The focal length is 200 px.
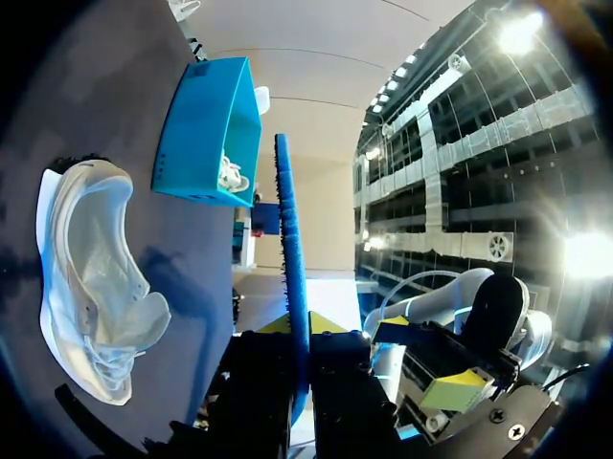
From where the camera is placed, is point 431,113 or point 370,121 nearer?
point 431,113

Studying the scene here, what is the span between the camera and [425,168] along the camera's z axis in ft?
15.73

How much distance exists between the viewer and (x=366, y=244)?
7.48m

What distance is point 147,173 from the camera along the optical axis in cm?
26.7

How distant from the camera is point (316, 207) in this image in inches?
98.86

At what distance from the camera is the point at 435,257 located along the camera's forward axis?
15.295 feet

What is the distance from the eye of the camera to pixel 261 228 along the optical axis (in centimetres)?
182.0

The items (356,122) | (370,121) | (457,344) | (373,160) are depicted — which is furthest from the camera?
(373,160)

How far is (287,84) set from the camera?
177.9 centimetres

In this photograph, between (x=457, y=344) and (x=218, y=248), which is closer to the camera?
(x=457, y=344)

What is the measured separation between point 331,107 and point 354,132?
0.46 m

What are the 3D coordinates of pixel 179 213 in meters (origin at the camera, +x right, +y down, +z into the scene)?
(-0.294, -0.049, 0.411)

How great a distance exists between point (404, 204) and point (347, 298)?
198.78 inches

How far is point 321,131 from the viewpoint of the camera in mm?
2380

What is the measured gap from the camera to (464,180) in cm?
376.4

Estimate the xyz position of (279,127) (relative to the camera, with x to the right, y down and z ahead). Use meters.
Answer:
(-0.323, -1.363, 2.315)

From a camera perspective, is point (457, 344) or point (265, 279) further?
point (265, 279)

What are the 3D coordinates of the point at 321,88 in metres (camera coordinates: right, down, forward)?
(0.186, -1.617, 1.811)

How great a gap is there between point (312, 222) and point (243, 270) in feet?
3.56

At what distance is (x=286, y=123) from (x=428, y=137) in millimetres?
4597

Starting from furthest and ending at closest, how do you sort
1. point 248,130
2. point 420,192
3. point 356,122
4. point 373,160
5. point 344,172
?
point 373,160
point 420,192
point 344,172
point 356,122
point 248,130

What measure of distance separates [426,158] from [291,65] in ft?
15.96

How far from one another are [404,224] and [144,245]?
655.0 centimetres
